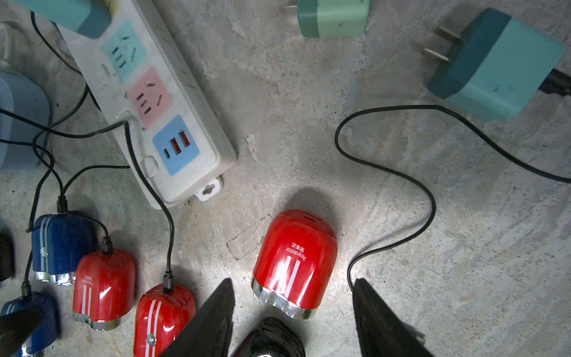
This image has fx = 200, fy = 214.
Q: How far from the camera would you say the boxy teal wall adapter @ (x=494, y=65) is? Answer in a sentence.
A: Along the camera's viewing axis, the boxy teal wall adapter @ (x=494, y=65) is 0.112 m out.
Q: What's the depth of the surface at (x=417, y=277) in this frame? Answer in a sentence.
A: In camera coordinates, the surface at (x=417, y=277) has a depth of 0.155 m.
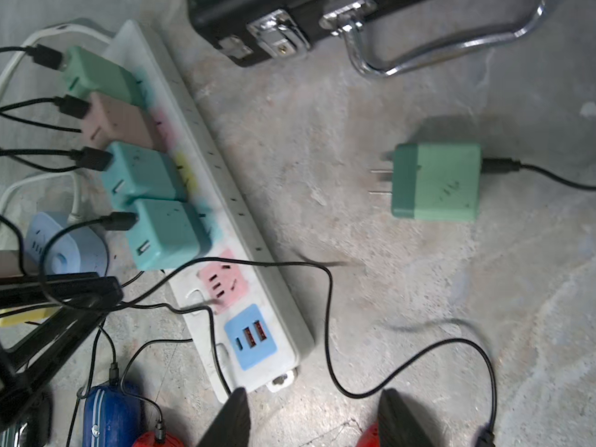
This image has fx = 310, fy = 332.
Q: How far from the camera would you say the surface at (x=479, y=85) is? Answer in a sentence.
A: Along the camera's viewing axis, the surface at (x=479, y=85) is 0.187 m out.
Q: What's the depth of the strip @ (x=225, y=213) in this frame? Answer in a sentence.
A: In camera coordinates, the strip @ (x=225, y=213) has a depth of 0.227 m.
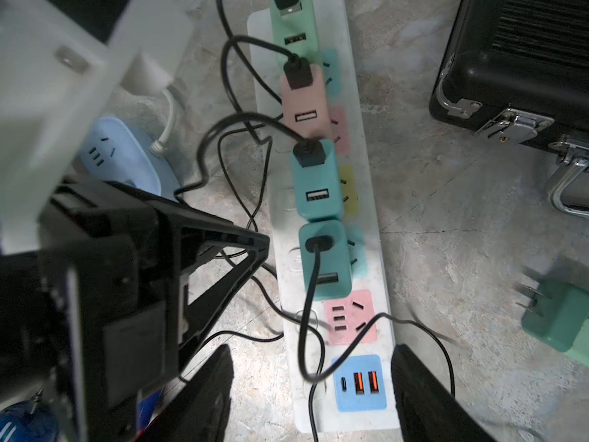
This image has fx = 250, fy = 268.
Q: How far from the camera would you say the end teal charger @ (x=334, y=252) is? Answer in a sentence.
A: Along the camera's viewing axis, the end teal charger @ (x=334, y=252) is 0.132 m out.
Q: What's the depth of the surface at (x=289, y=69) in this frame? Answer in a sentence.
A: In camera coordinates, the surface at (x=289, y=69) has a depth of 0.133 m.
